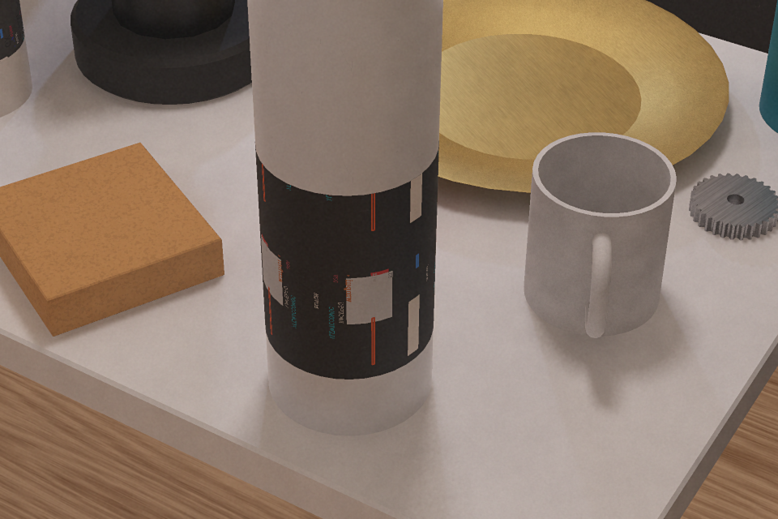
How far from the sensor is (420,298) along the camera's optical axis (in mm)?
819

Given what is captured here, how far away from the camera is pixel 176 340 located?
910mm

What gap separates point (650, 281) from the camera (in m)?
0.90

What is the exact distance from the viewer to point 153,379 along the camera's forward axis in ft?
2.90

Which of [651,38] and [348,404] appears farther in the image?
[651,38]

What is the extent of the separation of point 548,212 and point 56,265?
0.898 ft

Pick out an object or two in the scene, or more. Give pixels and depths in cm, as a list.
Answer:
- plate (568, 83): 110.6 cm
- mug (598, 242): 86.2 cm

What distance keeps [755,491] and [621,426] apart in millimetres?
1104

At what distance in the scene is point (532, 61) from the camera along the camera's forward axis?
3.699ft

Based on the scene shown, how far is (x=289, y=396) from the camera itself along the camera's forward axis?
0.85 m

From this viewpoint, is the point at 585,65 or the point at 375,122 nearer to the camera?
the point at 375,122

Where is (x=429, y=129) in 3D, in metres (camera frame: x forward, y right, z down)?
(0.760, 0.018, -0.060)

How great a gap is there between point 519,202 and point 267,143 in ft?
0.93

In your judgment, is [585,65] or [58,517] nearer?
[585,65]

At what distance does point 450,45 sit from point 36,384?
41.70 inches

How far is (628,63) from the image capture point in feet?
3.69

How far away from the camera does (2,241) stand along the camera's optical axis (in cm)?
94.4

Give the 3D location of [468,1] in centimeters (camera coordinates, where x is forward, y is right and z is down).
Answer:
(117.0, 5.7, -18.3)
